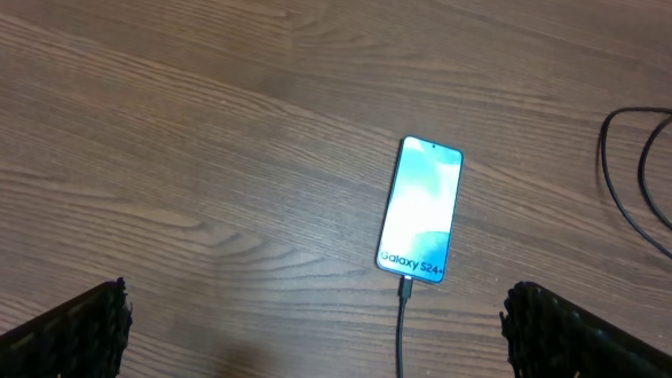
gripper lateral delta to the slim blue-screen smartphone at pixel x=423, y=209 (centimetres; count left as positive): -13.0
gripper advance to level with the slim blue-screen smartphone at pixel x=423, y=209 (centimetres): 28.6
